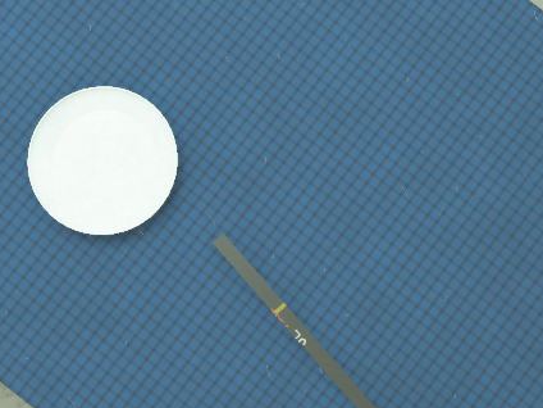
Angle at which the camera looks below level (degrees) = 83°
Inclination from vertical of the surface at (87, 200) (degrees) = 90°
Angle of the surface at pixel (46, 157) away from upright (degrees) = 68°
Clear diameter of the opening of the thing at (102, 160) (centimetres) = 16.3 cm
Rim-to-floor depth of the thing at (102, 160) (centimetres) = 1.4 cm
